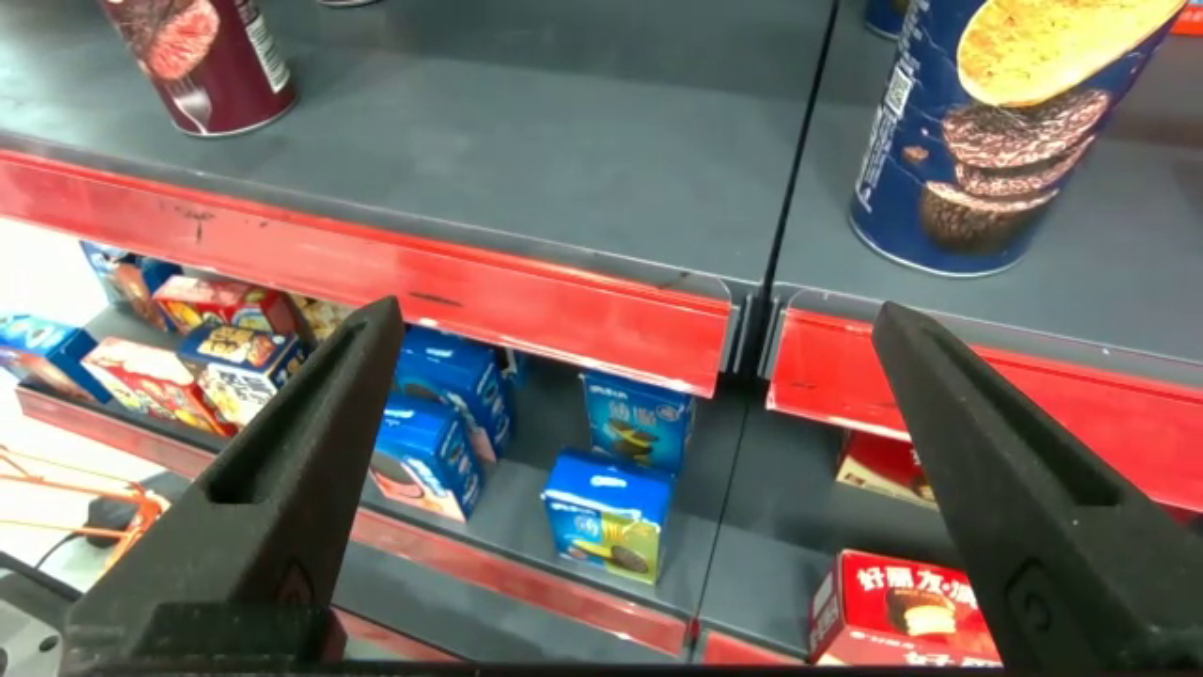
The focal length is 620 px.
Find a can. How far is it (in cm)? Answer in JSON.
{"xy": [1017, 68], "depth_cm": 16.9}
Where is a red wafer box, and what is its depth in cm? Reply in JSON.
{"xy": [198, 301], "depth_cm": 70.7}
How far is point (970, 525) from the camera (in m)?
0.091
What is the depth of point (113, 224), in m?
0.329
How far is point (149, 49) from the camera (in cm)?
29.1
